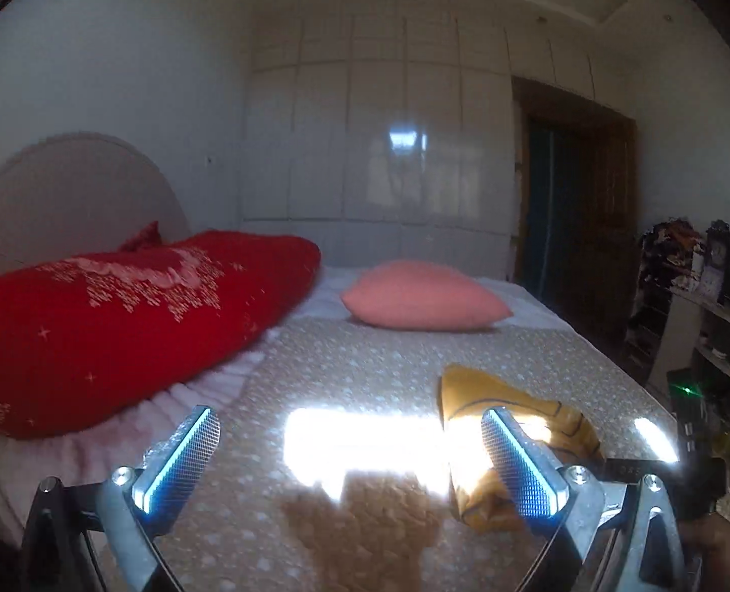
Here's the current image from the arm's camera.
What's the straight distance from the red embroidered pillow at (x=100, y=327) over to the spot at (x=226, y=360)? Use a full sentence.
The estimated distance from the spot at (x=226, y=360) to the red embroidered pillow at (x=100, y=327) is 11.4 in.
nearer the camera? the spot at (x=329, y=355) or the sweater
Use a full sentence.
Of the spot at (x=329, y=355) and the sweater, the camera is closer to the sweater.
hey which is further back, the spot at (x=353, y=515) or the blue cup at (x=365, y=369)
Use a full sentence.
I don't see the blue cup anywhere in the frame.
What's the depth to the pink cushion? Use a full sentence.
From where the picture was taken, the pink cushion is about 28.5 in away.
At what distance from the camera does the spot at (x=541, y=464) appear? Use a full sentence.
Looking through the camera, the spot at (x=541, y=464) is about 2.9 in away.
